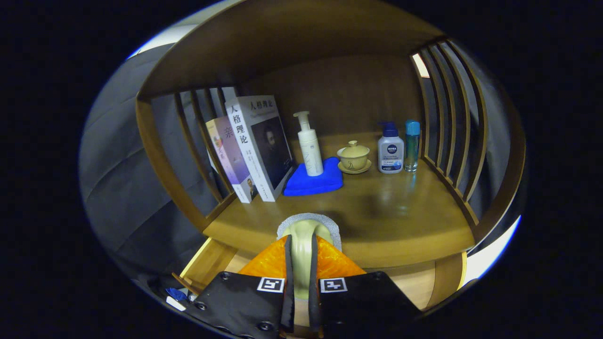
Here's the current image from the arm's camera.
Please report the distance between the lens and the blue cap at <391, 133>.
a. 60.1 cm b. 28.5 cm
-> b
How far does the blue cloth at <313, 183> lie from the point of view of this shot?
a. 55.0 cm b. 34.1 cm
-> b
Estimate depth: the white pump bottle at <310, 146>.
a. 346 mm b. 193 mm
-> a
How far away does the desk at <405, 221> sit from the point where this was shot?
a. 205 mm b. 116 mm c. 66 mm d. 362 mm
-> a
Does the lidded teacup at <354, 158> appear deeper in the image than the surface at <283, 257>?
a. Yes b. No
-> a
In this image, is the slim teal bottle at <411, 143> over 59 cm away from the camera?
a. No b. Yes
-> a
